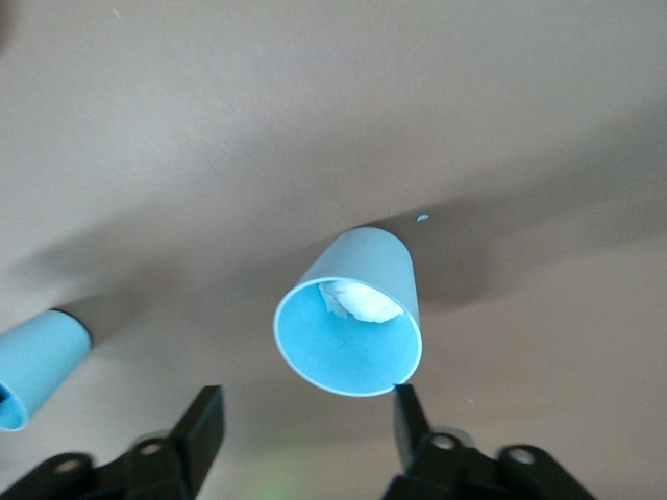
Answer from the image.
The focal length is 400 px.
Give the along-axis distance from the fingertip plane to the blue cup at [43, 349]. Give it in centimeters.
15.9 centimeters
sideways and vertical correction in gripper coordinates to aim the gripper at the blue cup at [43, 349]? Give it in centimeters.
left 22.5 centimeters / down 3.8 centimeters
